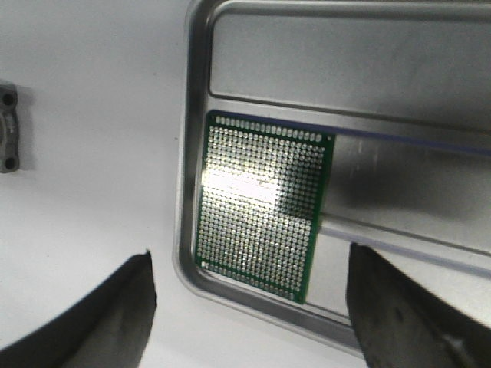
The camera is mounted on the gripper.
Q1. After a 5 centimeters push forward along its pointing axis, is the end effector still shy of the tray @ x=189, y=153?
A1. Yep.

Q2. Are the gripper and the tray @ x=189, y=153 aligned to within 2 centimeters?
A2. Nope.

